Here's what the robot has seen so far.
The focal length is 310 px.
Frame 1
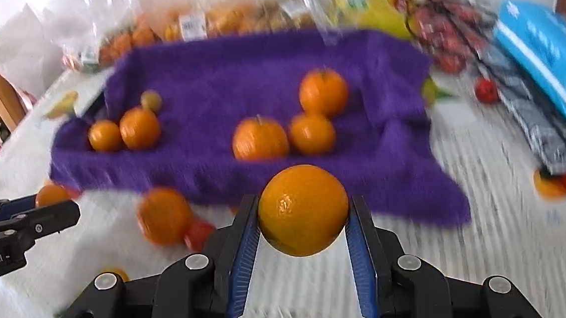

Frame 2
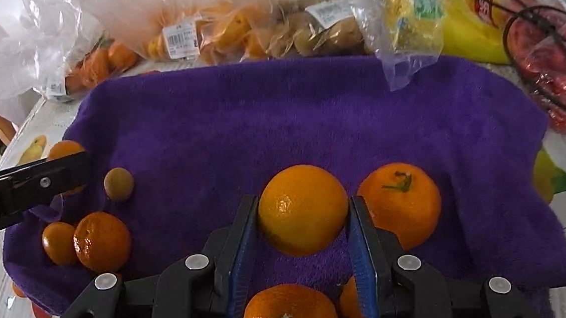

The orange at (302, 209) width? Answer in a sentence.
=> The orange at (302, 209) measures 3.2 cm across.
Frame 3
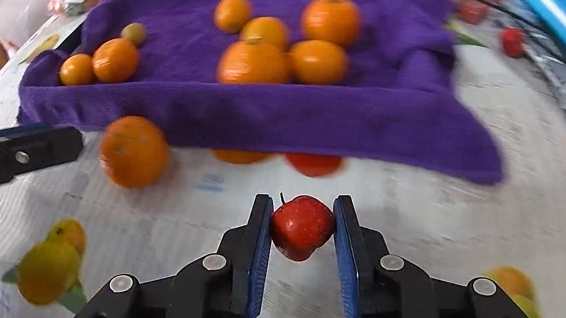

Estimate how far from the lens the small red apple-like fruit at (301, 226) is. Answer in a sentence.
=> The camera depth at the small red apple-like fruit at (301, 226) is 10.4 cm.
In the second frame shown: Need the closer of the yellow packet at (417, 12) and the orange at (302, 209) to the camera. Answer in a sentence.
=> In the depth comparison of the yellow packet at (417, 12) and the orange at (302, 209), the closer one is the orange.
